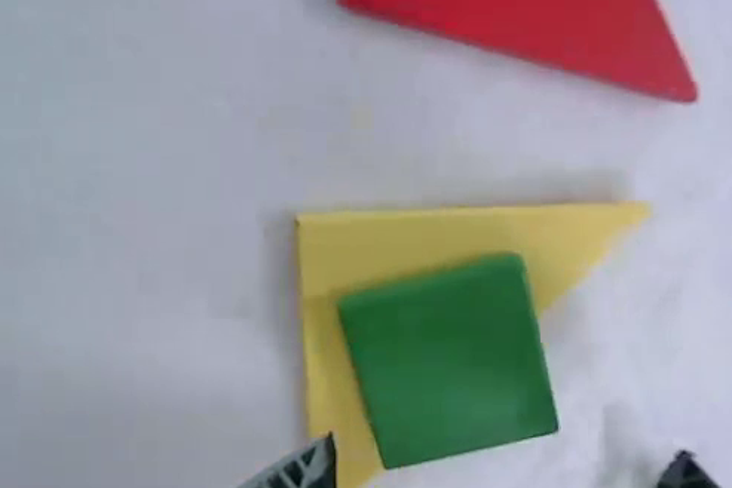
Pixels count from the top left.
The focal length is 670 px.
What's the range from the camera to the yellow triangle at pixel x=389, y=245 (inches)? roughly 5.3 inches
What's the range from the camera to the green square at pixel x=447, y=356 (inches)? roughly 5.4 inches
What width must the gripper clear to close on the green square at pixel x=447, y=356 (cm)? roughly 3.8 centimeters
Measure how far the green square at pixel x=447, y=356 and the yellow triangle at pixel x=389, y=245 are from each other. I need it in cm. roughly 2.6 centimeters
